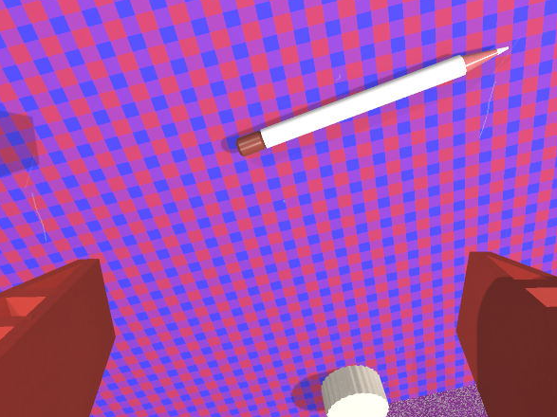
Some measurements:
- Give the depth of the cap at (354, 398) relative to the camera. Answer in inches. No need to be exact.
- 10 inches
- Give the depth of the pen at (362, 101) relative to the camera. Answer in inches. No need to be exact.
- 7 inches
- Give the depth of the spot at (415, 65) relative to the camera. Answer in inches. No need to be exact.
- 7 inches
